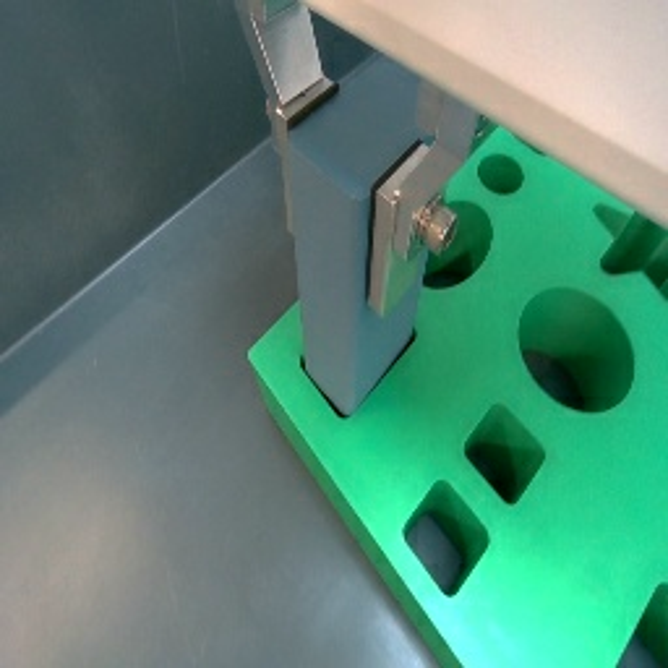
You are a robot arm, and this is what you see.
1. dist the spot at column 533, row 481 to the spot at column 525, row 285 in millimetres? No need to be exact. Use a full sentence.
Measured point to point, the spot at column 533, row 481 and the spot at column 525, row 285 are 78 millimetres apart.
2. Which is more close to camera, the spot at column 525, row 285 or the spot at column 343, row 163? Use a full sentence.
In the comparison between the spot at column 525, row 285 and the spot at column 343, row 163, the closer to the camera is the spot at column 343, row 163.
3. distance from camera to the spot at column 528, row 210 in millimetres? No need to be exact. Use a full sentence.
From the lens, the spot at column 528, row 210 is about 230 millimetres away.
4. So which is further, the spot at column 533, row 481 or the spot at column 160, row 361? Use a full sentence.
Between the spot at column 533, row 481 and the spot at column 160, row 361, the greater distance from the camera belongs to the spot at column 160, row 361.
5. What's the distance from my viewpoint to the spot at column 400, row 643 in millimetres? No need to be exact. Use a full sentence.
The z-distance from the camera to the spot at column 400, row 643 is 194 millimetres.
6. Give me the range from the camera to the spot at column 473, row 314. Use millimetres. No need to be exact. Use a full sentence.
In this image, the depth of the spot at column 473, row 314 is roughly 205 millimetres.
